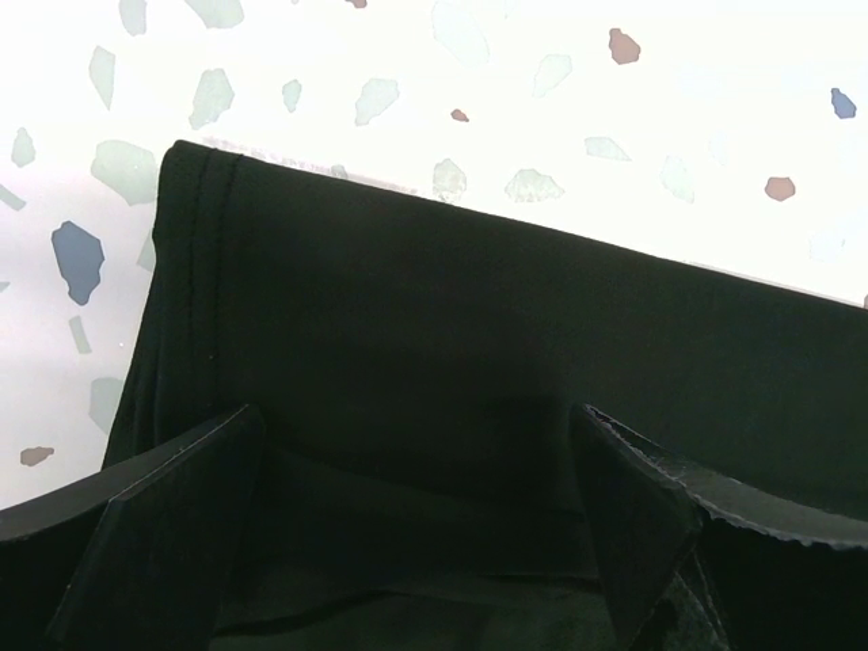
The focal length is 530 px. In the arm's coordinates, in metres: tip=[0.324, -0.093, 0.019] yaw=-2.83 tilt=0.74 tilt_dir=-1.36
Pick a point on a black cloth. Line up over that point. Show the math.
Black cloth: at (414, 342)
Where the gripper would land: (411, 407)
Offset right in the image: about 0.000 m
Offset up in the image: about 0.020 m
Image right, in the arm's axes = (cos(yaw), sin(yaw)) = (cos(-2.83), sin(-2.83)) = (-0.952, -0.307)
Image up, in the arm's axes = (-sin(yaw), cos(yaw)) = (0.307, -0.952)
Move = offset right * image right + offset up * image up = 0.000 * (-0.952, -0.307) + 0.020 * (0.307, -0.952) = (0.006, -0.019) m
Goal = tip + move = (0.324, -0.093) + (0.006, -0.019) = (0.330, -0.112) m
Length of the move = sqrt(0.006^2 + (-0.019)^2) = 0.01992 m
Lined up to begin with (within 0.02 m)? 0.01992 < 0.02, so yes
